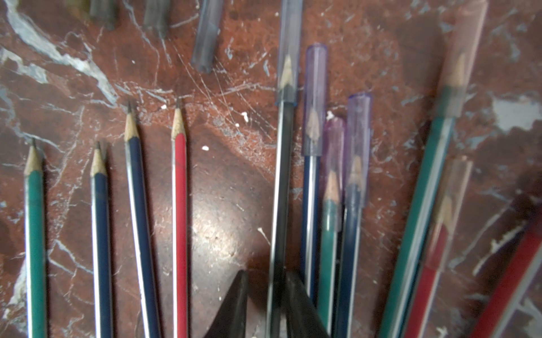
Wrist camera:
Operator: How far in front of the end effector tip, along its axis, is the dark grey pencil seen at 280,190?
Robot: 1.4 cm.
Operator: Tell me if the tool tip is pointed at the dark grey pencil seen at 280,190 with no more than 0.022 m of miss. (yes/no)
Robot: No.
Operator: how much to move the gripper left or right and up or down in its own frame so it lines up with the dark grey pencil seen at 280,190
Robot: 0.6 cm to the right, then 4.0 cm up.
